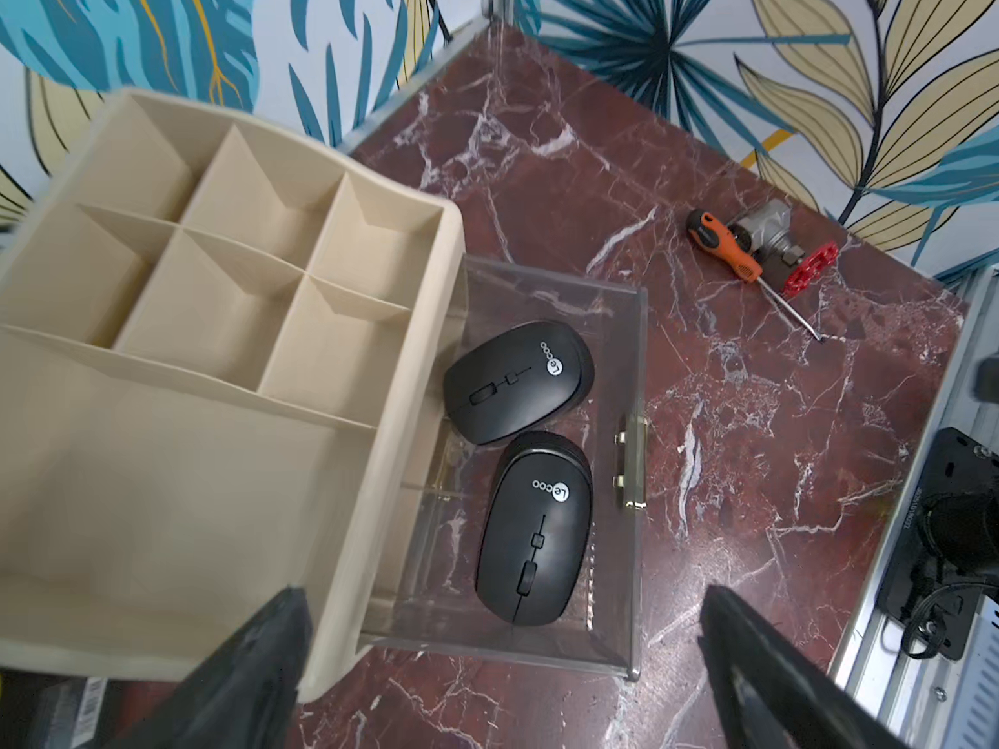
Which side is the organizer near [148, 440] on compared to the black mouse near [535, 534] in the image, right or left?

left

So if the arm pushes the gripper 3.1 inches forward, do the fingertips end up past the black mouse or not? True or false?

False

